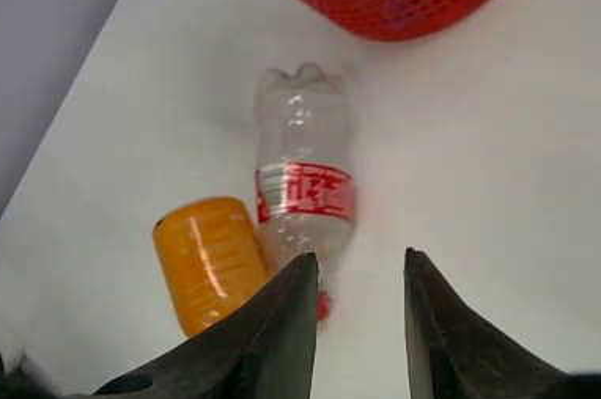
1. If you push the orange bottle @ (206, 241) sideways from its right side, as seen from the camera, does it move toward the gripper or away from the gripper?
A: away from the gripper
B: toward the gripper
A
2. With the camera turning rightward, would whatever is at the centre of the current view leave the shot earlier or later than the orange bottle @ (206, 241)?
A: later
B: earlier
A
